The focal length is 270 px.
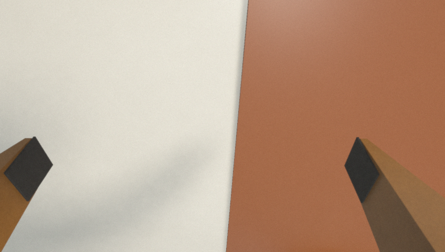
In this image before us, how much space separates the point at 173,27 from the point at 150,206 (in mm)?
148

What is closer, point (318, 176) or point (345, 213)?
point (318, 176)

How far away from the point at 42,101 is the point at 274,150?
13.3cm

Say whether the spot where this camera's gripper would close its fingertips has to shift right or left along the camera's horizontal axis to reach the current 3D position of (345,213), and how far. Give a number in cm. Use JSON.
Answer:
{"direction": "right", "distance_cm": 10.8}

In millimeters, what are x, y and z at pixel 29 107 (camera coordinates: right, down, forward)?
(-105, -10, 144)

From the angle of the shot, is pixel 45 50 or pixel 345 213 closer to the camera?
pixel 45 50

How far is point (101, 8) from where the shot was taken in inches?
4.33

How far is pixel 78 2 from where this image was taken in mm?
108

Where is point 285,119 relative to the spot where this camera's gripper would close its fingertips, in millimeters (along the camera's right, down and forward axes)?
(44, -12, 60)

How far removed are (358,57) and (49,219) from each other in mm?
257

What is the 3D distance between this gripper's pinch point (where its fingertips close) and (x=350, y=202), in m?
0.17

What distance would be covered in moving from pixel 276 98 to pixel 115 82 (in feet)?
0.27

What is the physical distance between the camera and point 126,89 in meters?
0.14

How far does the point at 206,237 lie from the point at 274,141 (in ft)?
0.45

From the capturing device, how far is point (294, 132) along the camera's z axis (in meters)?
0.15

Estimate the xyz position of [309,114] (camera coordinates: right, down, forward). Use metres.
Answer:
(0.047, -0.006, 0.145)

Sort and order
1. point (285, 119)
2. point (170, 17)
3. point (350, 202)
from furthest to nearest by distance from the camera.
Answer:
point (350, 202) → point (285, 119) → point (170, 17)

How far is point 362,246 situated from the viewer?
256 mm

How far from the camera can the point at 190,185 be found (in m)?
0.19

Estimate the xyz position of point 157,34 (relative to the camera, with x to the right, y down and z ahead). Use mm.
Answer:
(-29, -41, 117)

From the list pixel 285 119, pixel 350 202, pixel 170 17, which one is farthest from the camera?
pixel 350 202

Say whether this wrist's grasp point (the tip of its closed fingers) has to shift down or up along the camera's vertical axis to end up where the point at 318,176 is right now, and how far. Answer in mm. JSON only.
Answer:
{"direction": "down", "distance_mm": 26}

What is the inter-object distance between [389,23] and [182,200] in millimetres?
171

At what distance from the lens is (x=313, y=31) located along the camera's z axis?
114 mm

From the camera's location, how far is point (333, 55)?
0.12m

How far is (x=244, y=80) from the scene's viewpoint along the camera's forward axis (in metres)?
0.13
